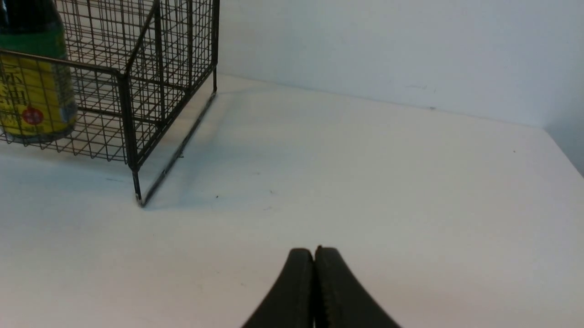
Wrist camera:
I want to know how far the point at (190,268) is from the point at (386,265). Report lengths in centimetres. I get 15.3 cm.
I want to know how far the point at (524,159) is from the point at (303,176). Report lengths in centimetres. I get 28.6 cm.
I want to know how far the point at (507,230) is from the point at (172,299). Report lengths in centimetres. I get 30.4 cm.
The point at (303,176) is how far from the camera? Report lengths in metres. Looks like 0.412 m.
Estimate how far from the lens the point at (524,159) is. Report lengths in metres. Somewhere near 0.507 m.
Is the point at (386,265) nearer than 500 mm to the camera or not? yes
